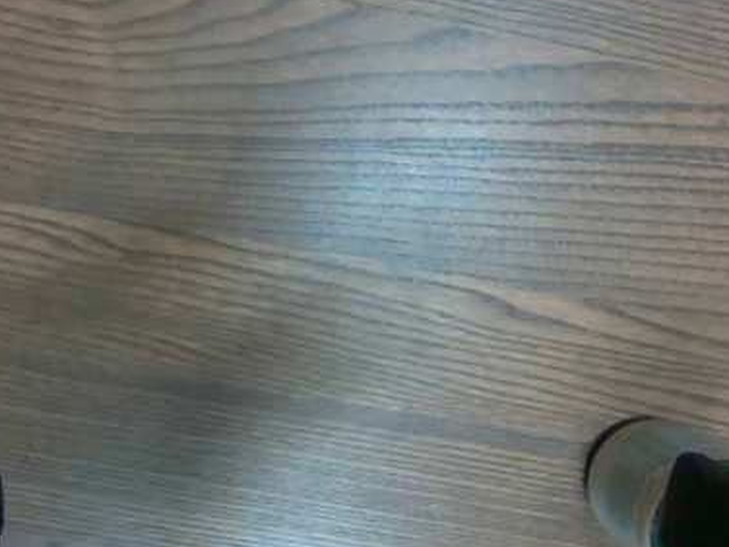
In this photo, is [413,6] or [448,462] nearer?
[413,6]

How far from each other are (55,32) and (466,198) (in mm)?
210

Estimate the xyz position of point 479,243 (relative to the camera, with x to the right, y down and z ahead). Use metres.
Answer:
(0.057, -0.015, 0.317)

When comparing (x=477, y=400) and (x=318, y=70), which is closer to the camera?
(x=318, y=70)

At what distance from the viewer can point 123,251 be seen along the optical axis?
29.5 cm

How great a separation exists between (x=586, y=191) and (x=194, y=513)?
254 mm

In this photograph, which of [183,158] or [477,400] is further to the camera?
[477,400]

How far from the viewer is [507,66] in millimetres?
311

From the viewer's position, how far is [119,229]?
29.4 centimetres

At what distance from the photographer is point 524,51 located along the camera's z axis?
311 millimetres

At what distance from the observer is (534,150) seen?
31.6cm

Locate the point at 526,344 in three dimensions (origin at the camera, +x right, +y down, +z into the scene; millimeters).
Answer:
(81, 36, 326)

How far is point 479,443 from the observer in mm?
328

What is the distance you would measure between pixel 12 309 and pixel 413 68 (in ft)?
0.738

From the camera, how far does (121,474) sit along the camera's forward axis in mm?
305

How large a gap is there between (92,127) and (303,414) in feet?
0.564

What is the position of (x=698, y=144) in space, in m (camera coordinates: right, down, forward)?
(0.168, -0.065, 0.327)

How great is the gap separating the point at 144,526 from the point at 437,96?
0.258 meters

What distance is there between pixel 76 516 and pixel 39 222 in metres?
0.147

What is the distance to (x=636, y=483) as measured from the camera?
0.998ft

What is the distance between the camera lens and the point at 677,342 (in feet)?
1.104
